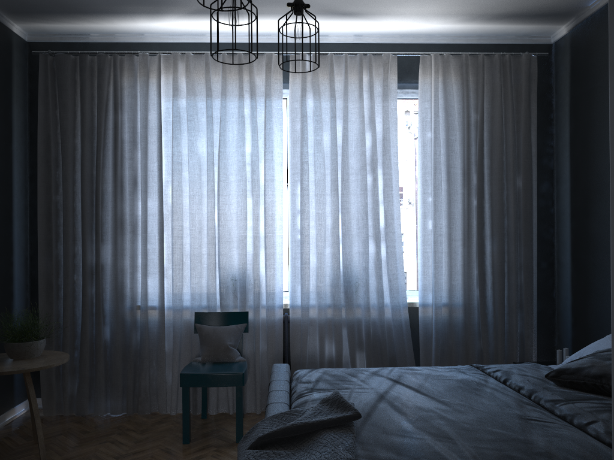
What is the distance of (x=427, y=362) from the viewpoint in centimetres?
415

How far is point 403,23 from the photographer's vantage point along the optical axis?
13.4ft

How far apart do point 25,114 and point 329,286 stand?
2781 mm

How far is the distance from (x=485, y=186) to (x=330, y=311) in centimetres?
155

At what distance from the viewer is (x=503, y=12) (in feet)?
12.9

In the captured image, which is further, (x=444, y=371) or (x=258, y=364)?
(x=258, y=364)

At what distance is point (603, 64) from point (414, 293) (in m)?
2.21

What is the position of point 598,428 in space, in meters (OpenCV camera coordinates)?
(1.11, 0.73, 2.03)

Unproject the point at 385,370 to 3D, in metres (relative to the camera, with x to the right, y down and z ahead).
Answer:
(0.44, 0.74, 2.99)

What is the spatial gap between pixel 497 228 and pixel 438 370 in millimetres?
1602

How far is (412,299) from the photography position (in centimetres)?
435

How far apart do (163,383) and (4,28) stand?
291cm

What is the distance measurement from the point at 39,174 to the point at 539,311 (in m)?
4.13

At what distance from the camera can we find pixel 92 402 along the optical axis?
410cm

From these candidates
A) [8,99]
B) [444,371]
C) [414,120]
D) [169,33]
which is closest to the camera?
[444,371]

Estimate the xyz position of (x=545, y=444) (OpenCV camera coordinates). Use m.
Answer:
(0.83, 0.72, 1.86)

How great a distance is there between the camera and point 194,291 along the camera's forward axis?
4054mm

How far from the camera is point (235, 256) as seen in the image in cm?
411

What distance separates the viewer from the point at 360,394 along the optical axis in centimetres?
244

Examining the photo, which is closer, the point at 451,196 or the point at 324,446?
the point at 324,446

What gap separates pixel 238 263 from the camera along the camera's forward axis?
13.4ft

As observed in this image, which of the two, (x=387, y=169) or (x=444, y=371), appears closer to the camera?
(x=444, y=371)

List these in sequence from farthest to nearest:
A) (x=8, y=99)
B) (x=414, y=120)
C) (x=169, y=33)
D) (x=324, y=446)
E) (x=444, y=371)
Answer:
1. (x=414, y=120)
2. (x=169, y=33)
3. (x=8, y=99)
4. (x=444, y=371)
5. (x=324, y=446)
